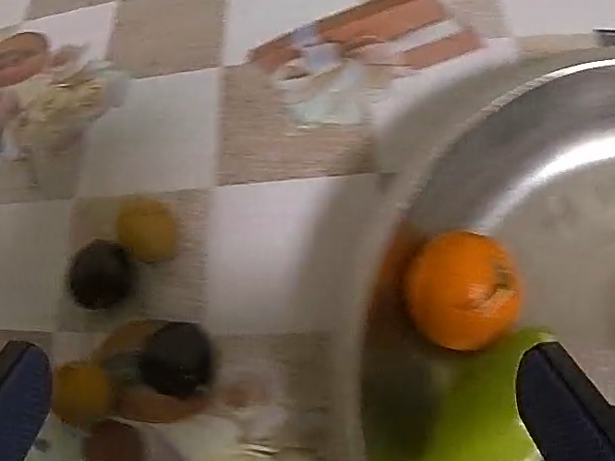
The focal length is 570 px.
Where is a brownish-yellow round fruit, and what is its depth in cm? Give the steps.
Position in the image: (146, 224)
Endpoints: (146, 197), (146, 262)
Apparent size = 262 - 197 = 65 px
Actual size ~ 2.5 cm
Distance = focal length * actual size / apparent size = 570 * 2.5 / 65 = 21.9 cm
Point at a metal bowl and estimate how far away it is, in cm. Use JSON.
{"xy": [608, 165], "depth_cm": 19.3}
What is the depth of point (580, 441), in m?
0.077
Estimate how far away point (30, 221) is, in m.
0.241
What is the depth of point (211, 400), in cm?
18.9
